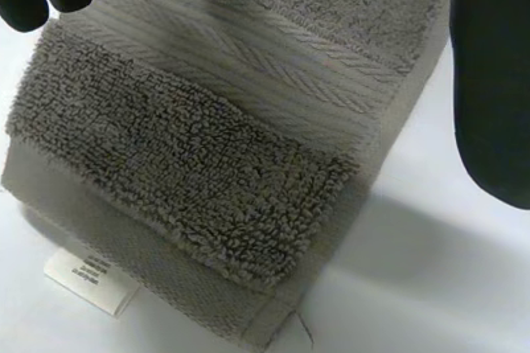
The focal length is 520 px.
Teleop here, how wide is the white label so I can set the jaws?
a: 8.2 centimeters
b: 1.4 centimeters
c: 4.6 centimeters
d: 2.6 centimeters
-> b
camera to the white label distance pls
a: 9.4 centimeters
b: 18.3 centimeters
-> b
